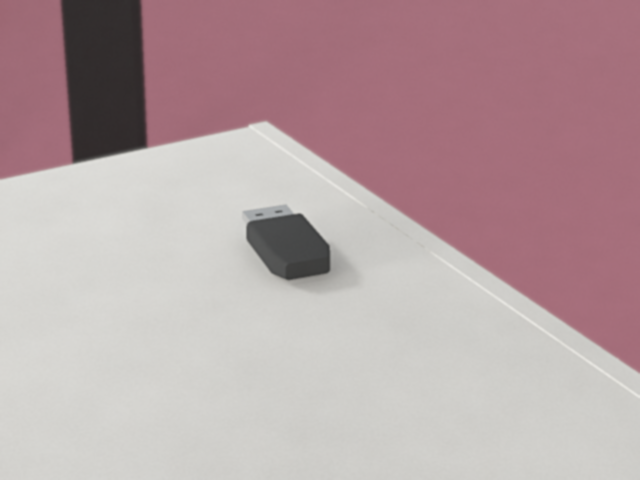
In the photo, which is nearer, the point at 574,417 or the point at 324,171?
the point at 574,417

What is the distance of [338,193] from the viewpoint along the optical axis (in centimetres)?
39.7

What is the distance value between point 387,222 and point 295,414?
0.338 ft

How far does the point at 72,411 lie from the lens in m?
0.29

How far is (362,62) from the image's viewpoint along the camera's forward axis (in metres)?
3.77

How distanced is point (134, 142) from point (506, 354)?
225.2cm

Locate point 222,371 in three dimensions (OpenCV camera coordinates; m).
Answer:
(-0.024, 0.032, 0.306)

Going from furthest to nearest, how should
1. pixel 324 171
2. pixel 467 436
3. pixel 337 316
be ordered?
1. pixel 324 171
2. pixel 337 316
3. pixel 467 436

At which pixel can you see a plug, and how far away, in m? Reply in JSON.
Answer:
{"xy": [287, 242], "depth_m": 0.351}

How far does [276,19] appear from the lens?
4.12 metres

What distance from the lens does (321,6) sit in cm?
425.9

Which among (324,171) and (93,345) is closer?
(93,345)

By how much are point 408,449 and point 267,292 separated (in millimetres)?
76

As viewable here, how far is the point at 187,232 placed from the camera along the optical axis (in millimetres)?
371

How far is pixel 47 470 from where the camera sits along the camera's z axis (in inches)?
10.67

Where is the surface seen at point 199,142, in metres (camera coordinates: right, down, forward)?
(-0.041, -0.034, 0.430)

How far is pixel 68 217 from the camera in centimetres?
37.7

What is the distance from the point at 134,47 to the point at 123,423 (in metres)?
2.20
